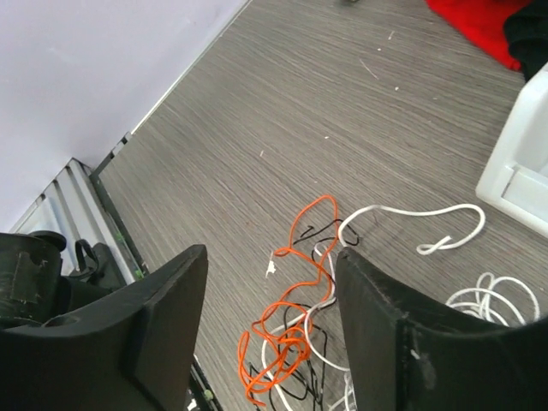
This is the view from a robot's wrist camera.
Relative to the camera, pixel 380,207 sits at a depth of 28.2 centimeters.
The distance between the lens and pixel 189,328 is 11.9 centimeters.
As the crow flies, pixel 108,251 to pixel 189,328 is 34.7 centimeters.
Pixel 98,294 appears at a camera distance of 34.4 centimeters.
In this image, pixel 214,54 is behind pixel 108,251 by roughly 7.4 centimeters.
